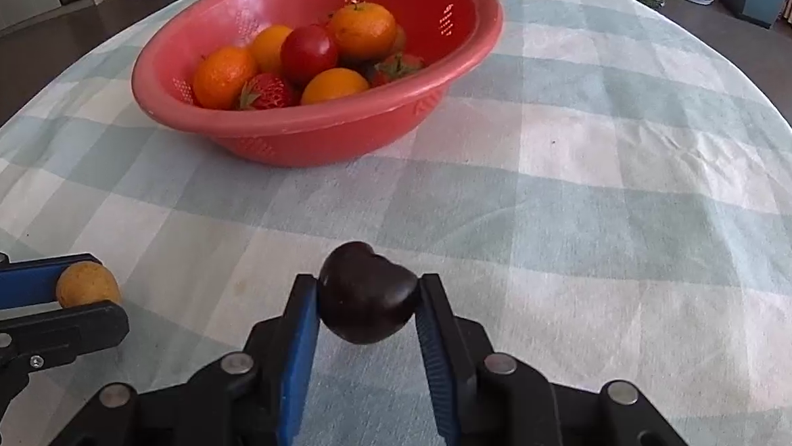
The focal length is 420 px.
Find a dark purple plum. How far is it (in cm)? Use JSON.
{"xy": [368, 301], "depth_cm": 10.8}
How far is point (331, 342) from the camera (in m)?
0.14
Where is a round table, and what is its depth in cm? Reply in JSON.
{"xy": [669, 186], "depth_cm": 16.1}
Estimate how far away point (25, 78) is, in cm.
173.2
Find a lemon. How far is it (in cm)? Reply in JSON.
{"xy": [87, 284], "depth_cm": 12.5}
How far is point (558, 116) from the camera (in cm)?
20.3
